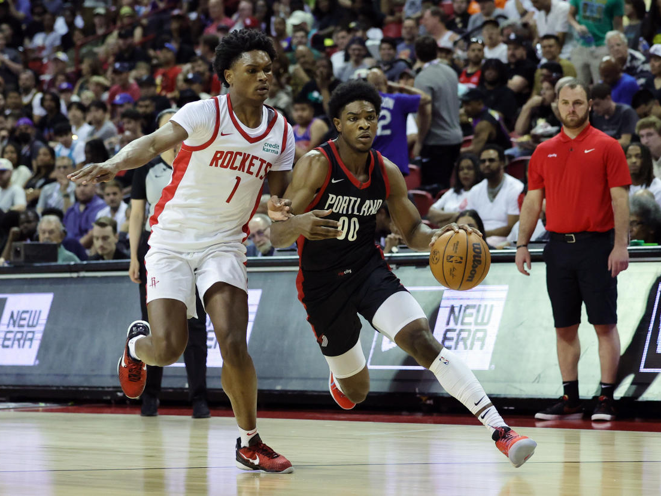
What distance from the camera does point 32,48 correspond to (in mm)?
45435

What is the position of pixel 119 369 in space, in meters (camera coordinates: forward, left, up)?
(12.22, 1.31, -0.76)

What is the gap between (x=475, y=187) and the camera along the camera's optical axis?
21375 mm

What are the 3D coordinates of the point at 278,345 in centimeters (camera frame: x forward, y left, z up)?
(1803, 47, -89)

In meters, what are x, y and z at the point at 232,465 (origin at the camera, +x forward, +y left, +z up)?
(11.01, 0.55, -1.22)

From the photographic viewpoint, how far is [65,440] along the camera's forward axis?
13531mm

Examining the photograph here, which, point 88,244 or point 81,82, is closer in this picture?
point 88,244

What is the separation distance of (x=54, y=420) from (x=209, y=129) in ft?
21.2

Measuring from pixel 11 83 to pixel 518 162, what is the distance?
19165mm

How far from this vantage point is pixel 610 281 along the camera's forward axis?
592 inches

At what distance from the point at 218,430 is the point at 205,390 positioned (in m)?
2.19

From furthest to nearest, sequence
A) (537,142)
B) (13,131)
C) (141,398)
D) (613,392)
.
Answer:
1. (13,131)
2. (537,142)
3. (141,398)
4. (613,392)

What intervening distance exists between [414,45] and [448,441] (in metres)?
16.2

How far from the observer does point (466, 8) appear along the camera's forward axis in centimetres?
3228

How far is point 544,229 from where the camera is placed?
1961 cm

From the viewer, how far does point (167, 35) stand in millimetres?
39811

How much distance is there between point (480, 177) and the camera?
2223cm

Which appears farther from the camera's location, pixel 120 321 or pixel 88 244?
pixel 88 244

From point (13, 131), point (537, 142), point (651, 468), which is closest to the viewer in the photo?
point (651, 468)

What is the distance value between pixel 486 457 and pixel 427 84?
13.5 metres

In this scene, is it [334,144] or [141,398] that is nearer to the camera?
[334,144]

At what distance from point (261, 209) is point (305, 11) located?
1512 cm

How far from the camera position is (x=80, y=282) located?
2041cm
